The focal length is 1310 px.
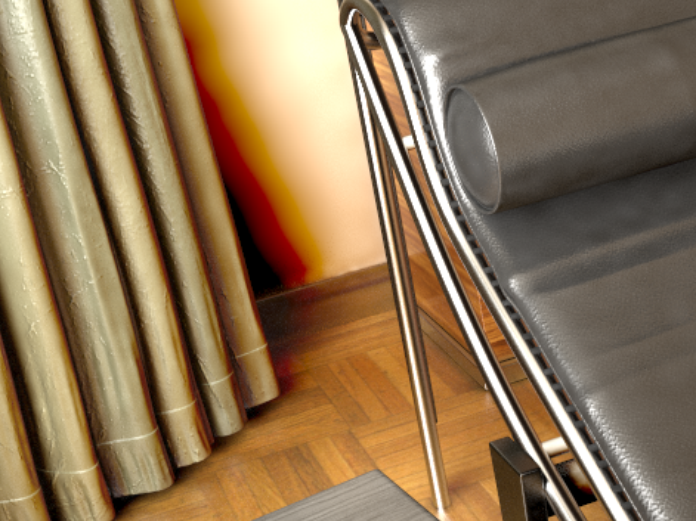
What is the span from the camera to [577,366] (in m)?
1.19

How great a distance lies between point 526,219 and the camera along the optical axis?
129 centimetres

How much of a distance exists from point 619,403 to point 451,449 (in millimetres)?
886

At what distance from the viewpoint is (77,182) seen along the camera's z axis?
1861mm

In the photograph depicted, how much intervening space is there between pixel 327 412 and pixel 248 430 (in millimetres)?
134

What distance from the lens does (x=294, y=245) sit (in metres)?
2.46

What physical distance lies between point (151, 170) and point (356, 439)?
538 millimetres

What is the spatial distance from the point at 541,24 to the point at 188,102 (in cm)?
85

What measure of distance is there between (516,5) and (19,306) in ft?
2.85

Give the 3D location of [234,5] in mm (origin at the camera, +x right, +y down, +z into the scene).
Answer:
(-203, -455, 2292)

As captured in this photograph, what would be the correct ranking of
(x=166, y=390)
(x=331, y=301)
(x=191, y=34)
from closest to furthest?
(x=166, y=390), (x=191, y=34), (x=331, y=301)

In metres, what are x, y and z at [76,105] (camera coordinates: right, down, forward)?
(-0.40, -0.23, 1.88)

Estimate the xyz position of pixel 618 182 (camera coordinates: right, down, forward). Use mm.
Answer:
(271, -79, 1324)

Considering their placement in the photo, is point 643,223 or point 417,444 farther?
point 417,444

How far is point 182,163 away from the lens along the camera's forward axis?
2.08 m

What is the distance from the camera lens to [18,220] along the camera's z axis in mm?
1789

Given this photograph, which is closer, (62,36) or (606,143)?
(606,143)

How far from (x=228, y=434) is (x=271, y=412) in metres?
0.12

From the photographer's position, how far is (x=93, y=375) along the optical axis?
1960 mm

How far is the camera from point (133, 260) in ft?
6.47

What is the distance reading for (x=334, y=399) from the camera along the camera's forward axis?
88.5 inches

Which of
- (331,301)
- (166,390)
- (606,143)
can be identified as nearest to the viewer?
(606,143)

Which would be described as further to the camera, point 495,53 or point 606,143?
point 495,53
